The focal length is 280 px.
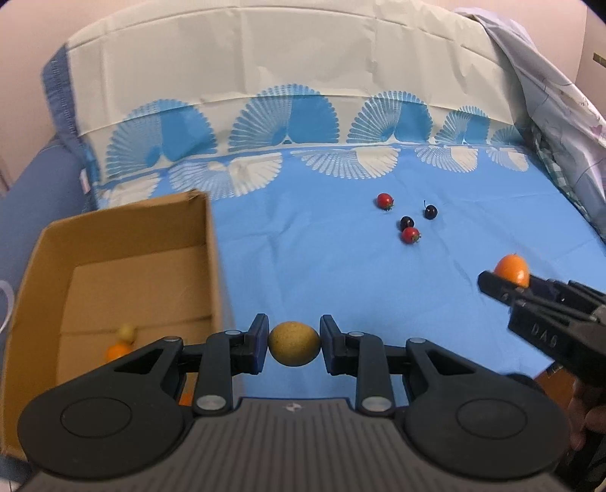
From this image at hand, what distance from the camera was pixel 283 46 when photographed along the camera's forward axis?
0.49m

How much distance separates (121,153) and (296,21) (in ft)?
1.61

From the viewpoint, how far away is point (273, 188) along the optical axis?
0.56 metres

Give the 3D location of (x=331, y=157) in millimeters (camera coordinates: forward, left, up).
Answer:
(637, -84, 224)

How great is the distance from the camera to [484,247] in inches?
18.54

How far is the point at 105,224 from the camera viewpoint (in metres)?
0.35

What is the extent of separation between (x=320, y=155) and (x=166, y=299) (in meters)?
0.47

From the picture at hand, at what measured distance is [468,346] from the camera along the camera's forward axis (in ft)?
1.13

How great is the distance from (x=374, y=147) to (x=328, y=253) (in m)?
0.38

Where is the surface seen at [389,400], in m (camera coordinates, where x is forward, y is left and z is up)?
(0.061, -0.023, -0.037)

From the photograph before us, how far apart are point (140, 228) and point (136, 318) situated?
131 millimetres

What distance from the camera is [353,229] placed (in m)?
0.50

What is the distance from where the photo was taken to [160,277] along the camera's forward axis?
15.14 inches

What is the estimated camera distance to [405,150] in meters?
0.68

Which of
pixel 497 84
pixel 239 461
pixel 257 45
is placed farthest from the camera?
pixel 497 84

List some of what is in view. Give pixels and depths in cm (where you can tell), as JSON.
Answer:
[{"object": "small orange fruit", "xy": [118, 351]}, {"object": "small pale yellow fruit", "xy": [126, 332], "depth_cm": 30.6}, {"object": "open brown cardboard box", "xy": [114, 242], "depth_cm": 37.4}]

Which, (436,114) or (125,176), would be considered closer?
(125,176)

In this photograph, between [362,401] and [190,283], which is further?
[190,283]
